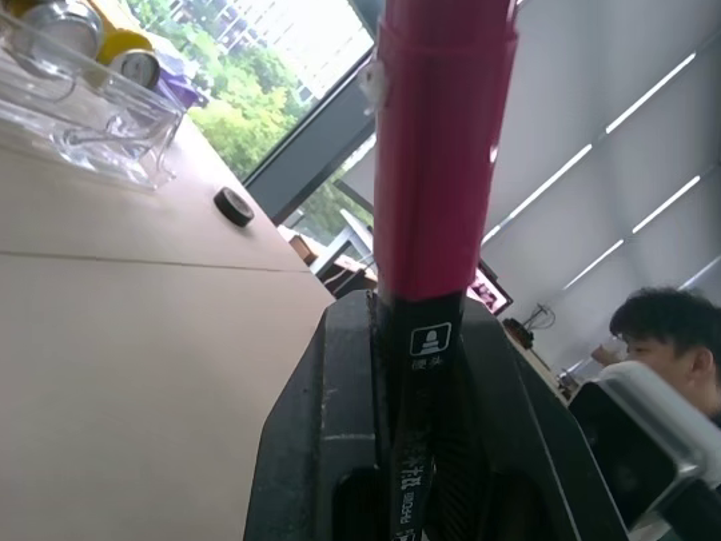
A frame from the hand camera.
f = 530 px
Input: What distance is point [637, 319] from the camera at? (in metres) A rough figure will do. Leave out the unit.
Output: 0.93
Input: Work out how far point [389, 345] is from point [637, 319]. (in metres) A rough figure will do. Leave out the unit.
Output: 0.99
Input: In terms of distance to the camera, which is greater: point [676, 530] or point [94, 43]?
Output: point [94, 43]
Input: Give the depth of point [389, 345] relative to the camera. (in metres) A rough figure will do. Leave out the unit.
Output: 0.07
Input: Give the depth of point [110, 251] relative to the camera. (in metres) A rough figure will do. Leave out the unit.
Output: 0.35
